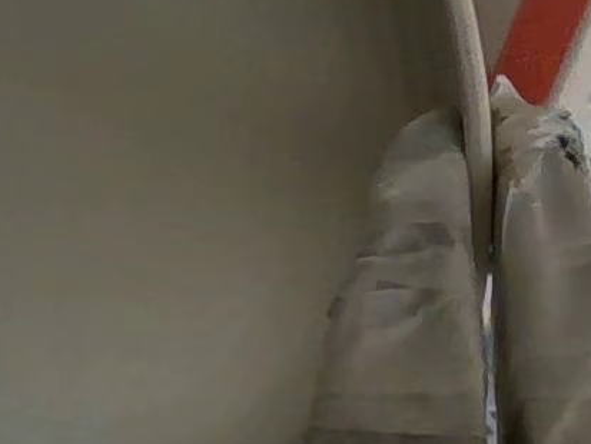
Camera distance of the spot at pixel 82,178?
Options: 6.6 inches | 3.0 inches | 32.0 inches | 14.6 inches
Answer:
6.6 inches
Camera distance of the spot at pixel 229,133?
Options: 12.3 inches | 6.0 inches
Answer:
6.0 inches
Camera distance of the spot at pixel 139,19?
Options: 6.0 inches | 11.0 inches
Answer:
6.0 inches
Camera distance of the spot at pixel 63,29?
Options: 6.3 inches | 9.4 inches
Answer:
6.3 inches
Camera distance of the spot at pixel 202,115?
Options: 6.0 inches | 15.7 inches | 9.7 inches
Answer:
6.0 inches
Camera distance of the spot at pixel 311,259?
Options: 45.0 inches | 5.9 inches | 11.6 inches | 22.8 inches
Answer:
5.9 inches
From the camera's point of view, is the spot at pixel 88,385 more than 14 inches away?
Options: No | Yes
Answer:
No
